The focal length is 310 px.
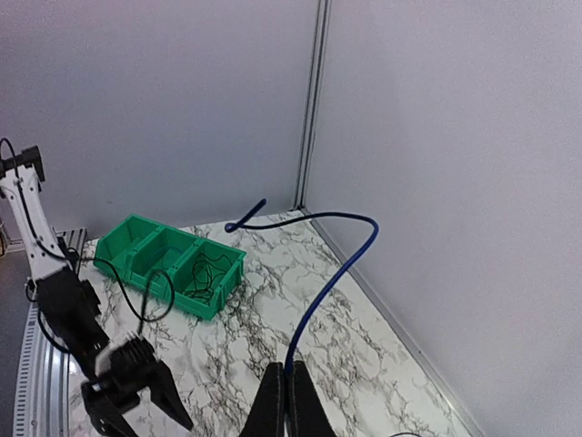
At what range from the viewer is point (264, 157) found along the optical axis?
3.216 ft

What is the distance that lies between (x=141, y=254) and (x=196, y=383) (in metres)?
0.341

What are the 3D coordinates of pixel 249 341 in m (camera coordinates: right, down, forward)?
(-0.070, 0.258, 0.610)

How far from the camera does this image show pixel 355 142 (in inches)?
30.27

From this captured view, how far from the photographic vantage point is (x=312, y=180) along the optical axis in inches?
40.24

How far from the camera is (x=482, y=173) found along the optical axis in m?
0.440

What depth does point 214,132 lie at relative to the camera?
2.864 ft

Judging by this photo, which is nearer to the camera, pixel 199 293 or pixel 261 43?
pixel 199 293

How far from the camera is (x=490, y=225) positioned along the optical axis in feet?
1.430

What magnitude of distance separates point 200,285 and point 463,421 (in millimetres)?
659

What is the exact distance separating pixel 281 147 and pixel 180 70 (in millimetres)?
397

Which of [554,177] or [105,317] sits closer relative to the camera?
[554,177]

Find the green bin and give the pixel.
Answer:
(136, 238)

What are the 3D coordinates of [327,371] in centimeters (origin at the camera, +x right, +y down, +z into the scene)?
(8.8, 30.6, 56.3)

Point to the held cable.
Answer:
(332, 282)

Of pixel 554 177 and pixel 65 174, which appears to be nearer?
pixel 554 177

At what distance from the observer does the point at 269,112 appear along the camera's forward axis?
90.5cm

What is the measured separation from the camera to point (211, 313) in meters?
0.618

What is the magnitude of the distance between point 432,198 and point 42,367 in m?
0.861
